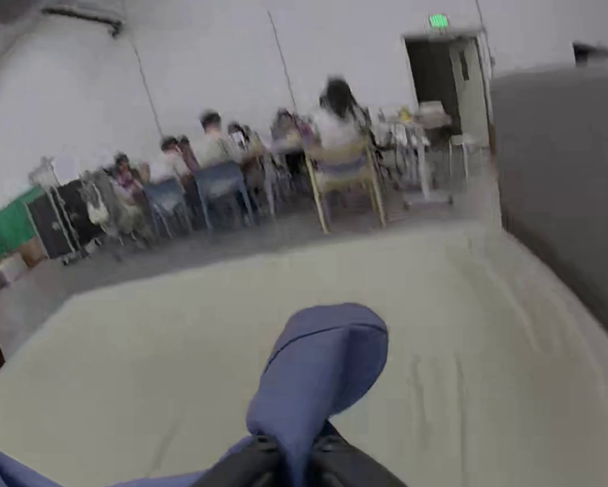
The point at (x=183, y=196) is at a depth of 11.0 feet.
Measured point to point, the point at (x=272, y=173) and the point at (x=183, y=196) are 3.5 feet apart.
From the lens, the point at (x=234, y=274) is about 3.8 feet away.
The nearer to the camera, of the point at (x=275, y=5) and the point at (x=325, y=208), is the point at (x=325, y=208).
